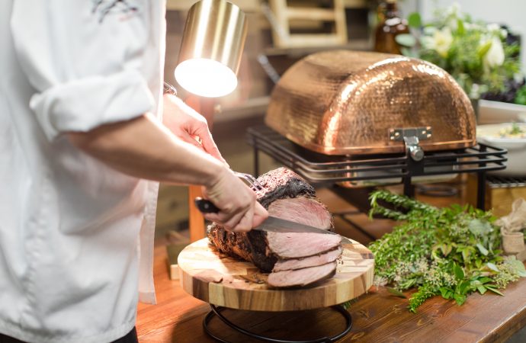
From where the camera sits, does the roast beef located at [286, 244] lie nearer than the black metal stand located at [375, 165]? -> yep
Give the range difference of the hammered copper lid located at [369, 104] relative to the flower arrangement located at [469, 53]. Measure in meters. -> approximately -0.51 metres
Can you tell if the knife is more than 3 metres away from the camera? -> nope
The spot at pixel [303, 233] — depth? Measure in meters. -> approximately 1.62 metres
